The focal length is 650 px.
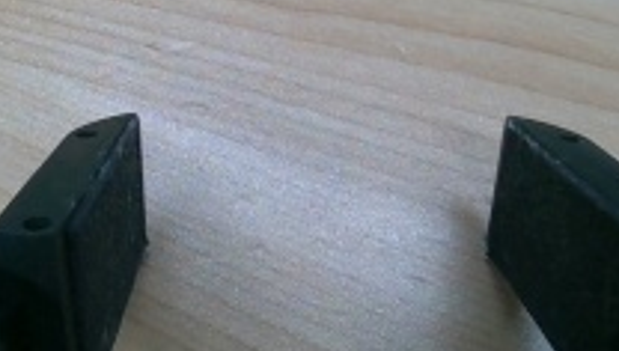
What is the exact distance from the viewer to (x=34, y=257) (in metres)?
0.060

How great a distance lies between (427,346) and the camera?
10.0cm

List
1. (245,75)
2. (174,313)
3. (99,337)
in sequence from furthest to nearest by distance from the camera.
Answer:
(245,75)
(174,313)
(99,337)

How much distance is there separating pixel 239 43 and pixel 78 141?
0.172 ft

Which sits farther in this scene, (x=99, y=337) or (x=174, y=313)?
(x=174, y=313)

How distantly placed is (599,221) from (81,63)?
92 mm

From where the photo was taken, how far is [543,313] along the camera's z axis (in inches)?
3.29

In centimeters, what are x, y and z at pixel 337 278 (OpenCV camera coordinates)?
(0.4, 1.6, 10.4)

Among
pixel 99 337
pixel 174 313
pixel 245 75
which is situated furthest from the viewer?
pixel 245 75

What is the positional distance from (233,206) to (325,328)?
2.5cm

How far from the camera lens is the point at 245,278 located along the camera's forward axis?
0.103 meters

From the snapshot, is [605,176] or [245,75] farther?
[245,75]

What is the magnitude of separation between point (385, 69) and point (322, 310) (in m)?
0.048

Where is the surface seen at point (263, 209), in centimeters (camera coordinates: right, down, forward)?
(-0.8, 0.6, 10.9)

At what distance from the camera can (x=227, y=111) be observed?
11.7 centimetres

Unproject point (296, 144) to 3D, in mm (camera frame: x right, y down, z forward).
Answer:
(-3, -6, 115)

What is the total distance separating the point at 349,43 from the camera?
12.5cm

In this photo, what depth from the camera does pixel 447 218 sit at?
0.110 meters

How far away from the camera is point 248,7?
128 mm

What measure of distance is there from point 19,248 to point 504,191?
2.47 inches

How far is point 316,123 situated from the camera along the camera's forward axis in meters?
0.117

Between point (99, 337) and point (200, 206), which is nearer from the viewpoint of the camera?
point (99, 337)

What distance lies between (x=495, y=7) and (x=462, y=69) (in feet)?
0.059
